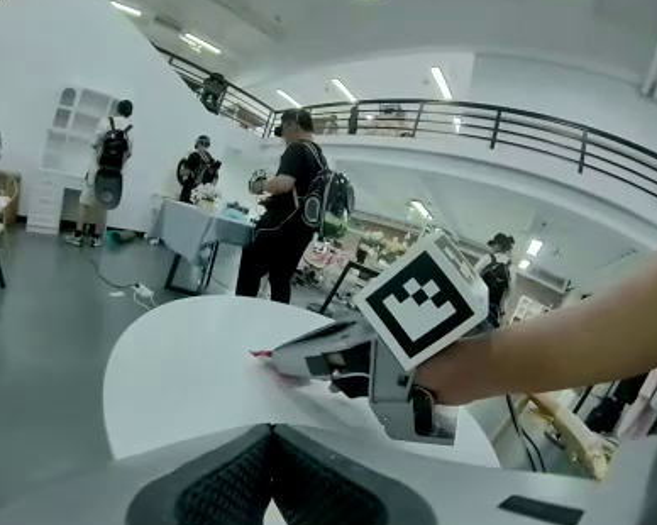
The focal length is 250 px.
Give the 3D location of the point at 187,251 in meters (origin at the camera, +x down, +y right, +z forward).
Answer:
(-0.094, -0.925, 1.539)

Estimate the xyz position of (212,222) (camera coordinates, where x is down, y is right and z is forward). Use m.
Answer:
(-0.262, -0.700, 1.477)

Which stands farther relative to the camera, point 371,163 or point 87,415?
point 371,163

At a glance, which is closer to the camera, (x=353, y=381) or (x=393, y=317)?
(x=393, y=317)

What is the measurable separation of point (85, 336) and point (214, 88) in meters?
6.493

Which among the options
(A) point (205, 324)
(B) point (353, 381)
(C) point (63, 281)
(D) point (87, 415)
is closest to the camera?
(B) point (353, 381)

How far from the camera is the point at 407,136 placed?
494.6 cm

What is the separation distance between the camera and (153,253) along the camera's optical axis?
9.510ft

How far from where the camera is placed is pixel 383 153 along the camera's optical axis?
15.533 ft

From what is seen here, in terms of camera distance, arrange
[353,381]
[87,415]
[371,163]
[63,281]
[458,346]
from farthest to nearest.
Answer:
[371,163] > [63,281] > [87,415] > [353,381] > [458,346]

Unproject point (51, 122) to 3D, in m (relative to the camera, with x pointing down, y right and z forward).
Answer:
(-2.002, -3.327, 1.939)

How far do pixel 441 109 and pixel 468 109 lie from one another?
49.3cm

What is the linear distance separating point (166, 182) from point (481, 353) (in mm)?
4618

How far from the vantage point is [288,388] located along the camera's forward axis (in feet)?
0.864

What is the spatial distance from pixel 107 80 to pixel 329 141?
4085 millimetres

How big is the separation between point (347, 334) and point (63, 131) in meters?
4.253

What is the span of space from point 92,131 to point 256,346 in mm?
4159

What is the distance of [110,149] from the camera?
6.921 feet

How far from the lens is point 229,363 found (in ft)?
0.849

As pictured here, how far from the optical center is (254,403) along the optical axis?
21.5 cm

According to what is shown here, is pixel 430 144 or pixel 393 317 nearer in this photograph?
pixel 393 317

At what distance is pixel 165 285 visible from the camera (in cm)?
195.7

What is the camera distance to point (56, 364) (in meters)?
0.680
